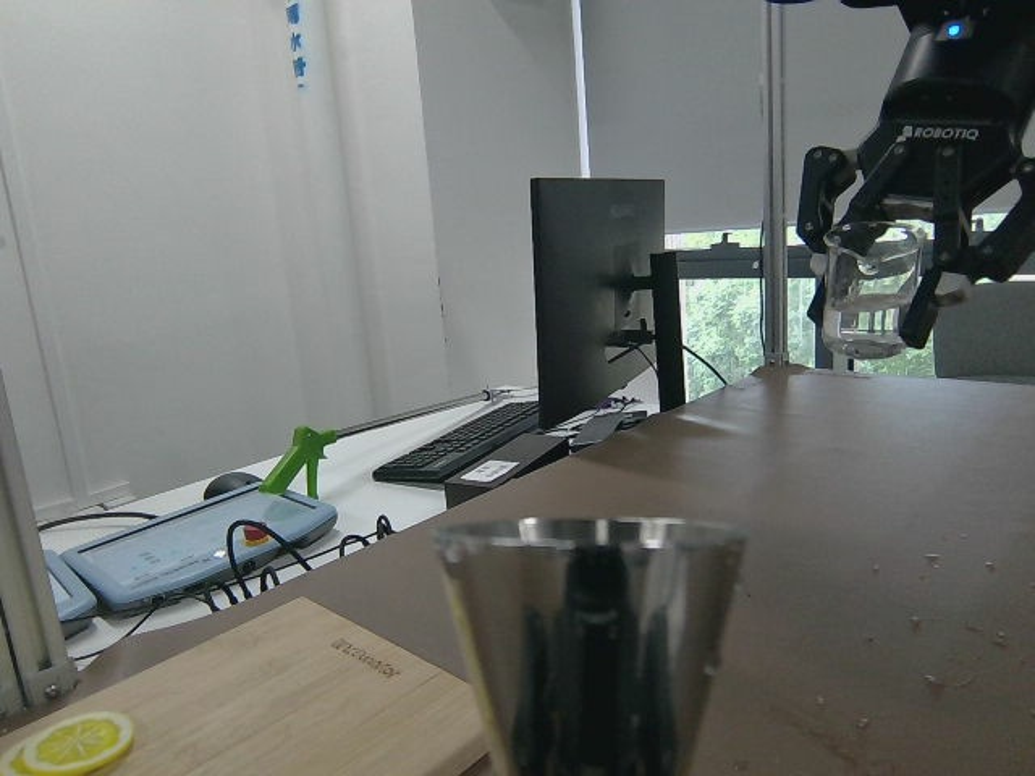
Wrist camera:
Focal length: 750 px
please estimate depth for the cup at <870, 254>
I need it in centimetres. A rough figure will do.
39 cm
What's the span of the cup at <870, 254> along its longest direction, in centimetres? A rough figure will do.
7 cm
